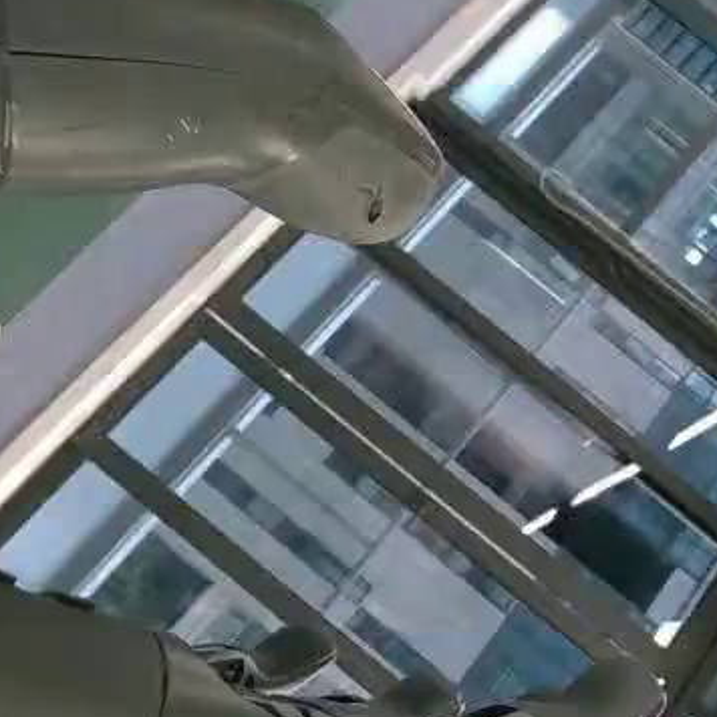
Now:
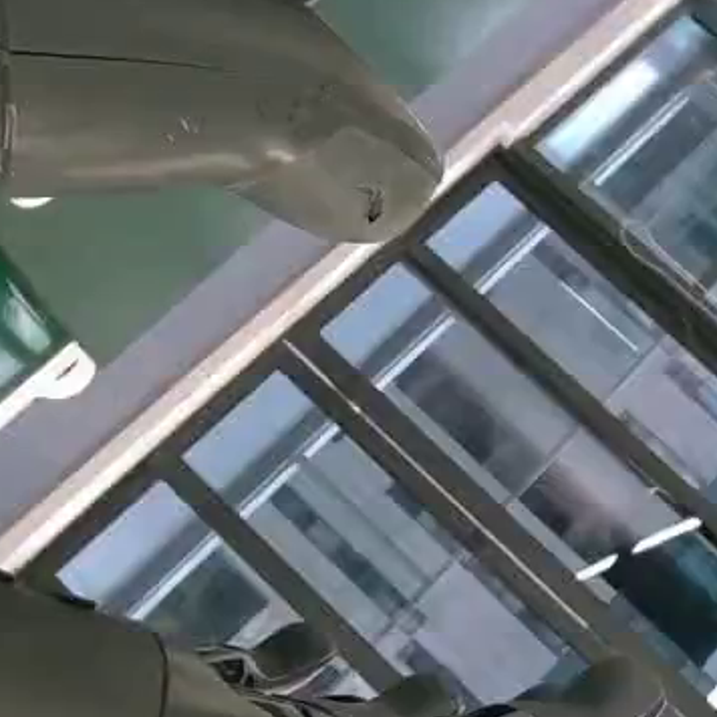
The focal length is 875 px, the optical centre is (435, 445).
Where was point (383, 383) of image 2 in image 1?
[313, 349]
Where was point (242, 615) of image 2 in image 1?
[186, 594]
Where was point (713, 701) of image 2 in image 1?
[659, 640]
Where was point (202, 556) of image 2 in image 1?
[139, 537]
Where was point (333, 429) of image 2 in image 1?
[264, 400]
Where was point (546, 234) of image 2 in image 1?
[468, 189]
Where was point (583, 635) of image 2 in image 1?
[532, 588]
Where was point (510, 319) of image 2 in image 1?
[438, 277]
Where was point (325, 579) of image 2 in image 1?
[267, 552]
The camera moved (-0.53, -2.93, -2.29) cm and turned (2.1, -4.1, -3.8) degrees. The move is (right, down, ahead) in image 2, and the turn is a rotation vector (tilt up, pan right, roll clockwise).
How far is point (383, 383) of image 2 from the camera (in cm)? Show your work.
Same point in image 1: (313, 349)
Lens distortion: small
Corrected for the turn = (313, 349) rotated by (-2.1, 4.1, 3.8) degrees = (382, 376)
Parallax in y = 376 - 383 = -7 px, too small to triangulate
Estimated depth ≈ 352.1 cm
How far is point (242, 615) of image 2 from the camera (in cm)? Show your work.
Same point in image 1: (186, 594)
Lens distortion: small
Corrected for the turn = (186, 594) rotated by (-2.1, 4.1, 3.8) degrees = (241, 610)
Parallax in y = 610 - 615 = -5 px, too small to triangulate
Estimated depth ≈ 325.0 cm
